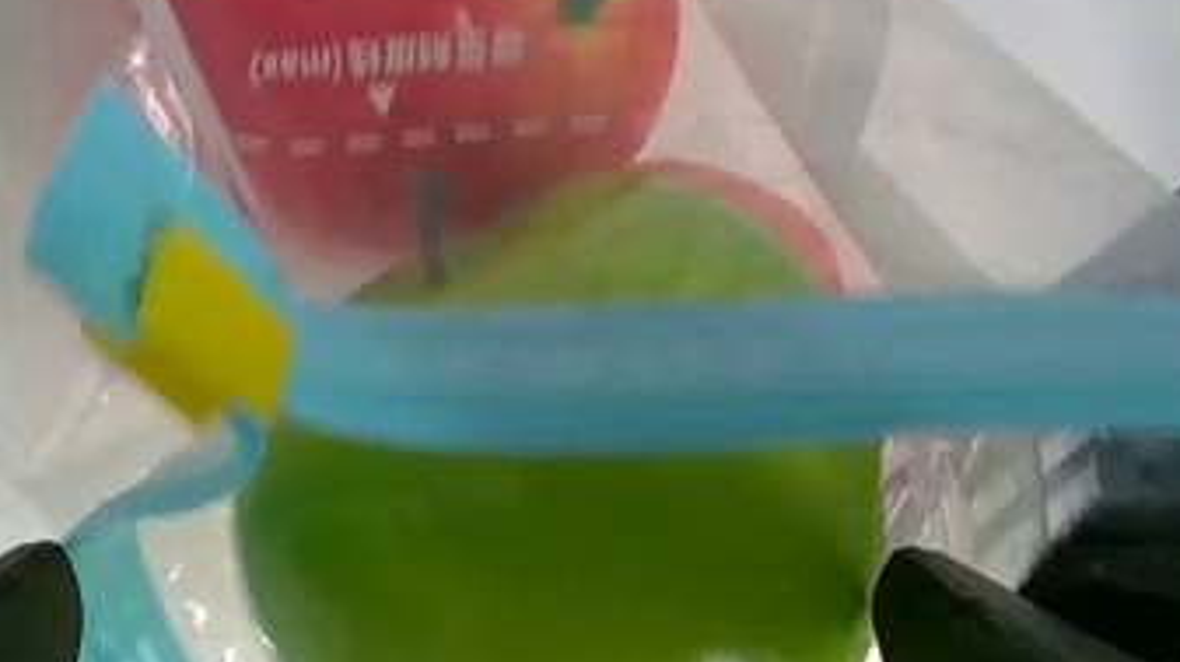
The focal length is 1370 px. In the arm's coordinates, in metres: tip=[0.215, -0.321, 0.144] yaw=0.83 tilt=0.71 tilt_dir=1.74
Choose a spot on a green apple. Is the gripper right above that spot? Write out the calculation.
Green apple: at (565, 642)
Where the gripper would land: (488, 585)
Offset right in the image ~ 0.001 m
Offset up in the image ~ -0.001 m
Image right, in the arm's axes = (cos(yaw), sin(yaw)) = (cos(0.83), sin(0.83)) = (0.675, 0.738)
Image up, in the arm's axes = (-sin(yaw), cos(yaw)) = (-0.738, 0.675)
Move = offset right * image right + offset up * image up = 0.001 * (0.675, 0.738) + (-0.001) * (-0.738, 0.675) = (0.001, 0.000) m
New position = tip + move = (0.215, -0.321) + (0.001, 0.000) = (0.216, -0.321) m
Length of the move = sqrt(0.001**2 + 0.000**2) = 0.001 m
Lined up (within 0.02 m)? 0.001 < 0.02, so yes
